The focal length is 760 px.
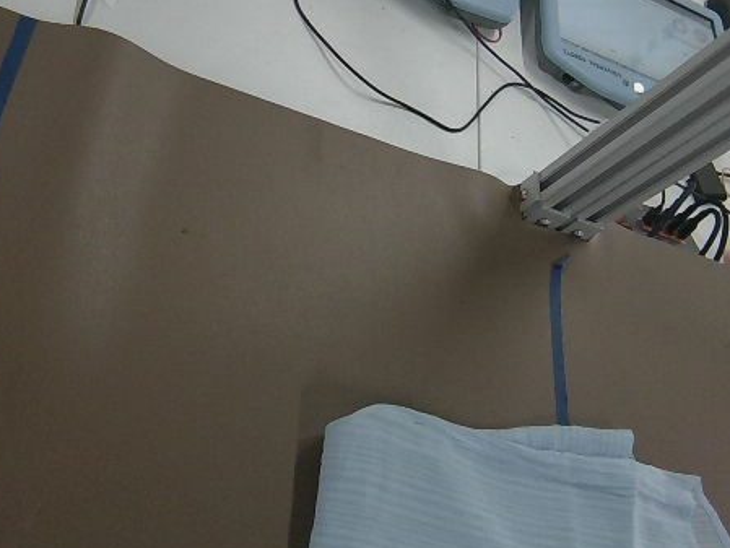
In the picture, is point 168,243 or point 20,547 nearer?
point 20,547

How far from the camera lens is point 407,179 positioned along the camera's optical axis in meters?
0.545

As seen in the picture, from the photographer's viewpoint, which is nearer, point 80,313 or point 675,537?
point 80,313

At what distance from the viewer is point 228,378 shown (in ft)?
1.396

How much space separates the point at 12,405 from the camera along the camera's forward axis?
368mm

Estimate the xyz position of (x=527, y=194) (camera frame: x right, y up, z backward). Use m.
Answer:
(0.123, 0.060, -0.574)

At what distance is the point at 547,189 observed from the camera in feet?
1.829

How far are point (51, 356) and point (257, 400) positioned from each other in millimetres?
113

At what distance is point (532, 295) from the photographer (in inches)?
21.96

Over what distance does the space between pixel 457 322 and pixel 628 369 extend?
150mm

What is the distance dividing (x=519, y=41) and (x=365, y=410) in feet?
1.804

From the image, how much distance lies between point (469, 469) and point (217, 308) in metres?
0.182

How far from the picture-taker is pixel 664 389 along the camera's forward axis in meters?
0.584

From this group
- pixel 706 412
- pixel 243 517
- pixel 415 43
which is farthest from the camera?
pixel 415 43

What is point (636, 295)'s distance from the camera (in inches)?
24.02

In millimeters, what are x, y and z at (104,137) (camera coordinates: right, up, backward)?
(-156, 82, -446)

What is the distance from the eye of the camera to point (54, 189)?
1.376 feet

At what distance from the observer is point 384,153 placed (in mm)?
545

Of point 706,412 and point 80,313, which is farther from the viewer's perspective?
point 706,412

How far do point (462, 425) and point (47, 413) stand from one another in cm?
24.8

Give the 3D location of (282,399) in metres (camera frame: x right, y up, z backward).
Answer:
(-0.048, -0.072, -0.436)

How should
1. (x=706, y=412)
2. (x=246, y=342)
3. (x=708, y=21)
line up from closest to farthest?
(x=246, y=342) → (x=706, y=412) → (x=708, y=21)

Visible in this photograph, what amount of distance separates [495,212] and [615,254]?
11.7cm
